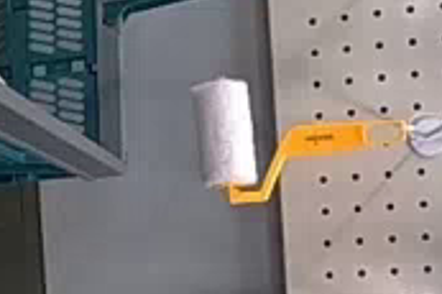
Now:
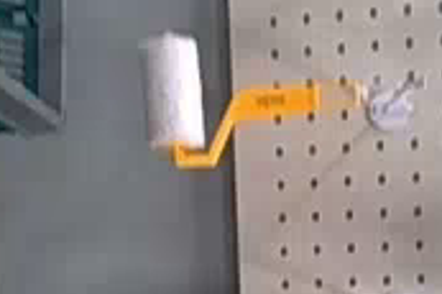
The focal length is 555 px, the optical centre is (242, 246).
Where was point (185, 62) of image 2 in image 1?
[236, 103]
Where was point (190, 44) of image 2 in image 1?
[241, 86]
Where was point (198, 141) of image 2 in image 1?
[250, 179]
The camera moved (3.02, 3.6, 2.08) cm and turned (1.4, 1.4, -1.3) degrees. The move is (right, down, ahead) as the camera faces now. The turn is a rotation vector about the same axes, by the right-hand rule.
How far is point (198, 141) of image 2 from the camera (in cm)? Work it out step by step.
Same point in image 1: (250, 179)
Lens distortion: small
With the camera's turn undone = (250, 179) rotated by (-1.4, -1.4, 1.3) degrees = (238, 193)
Disparity in y = 193 - 141 = 52 px
Pixels from centre = 193 - 246 = -53 px
Depth = (focal length · move down - pixels from centre · move ahead) / disparity = (555 · 3.6 - (-53) · 2.08) / 52 = (1998 - (-110.24)) / 52 = 2108.24 / 52 = 40.5 cm
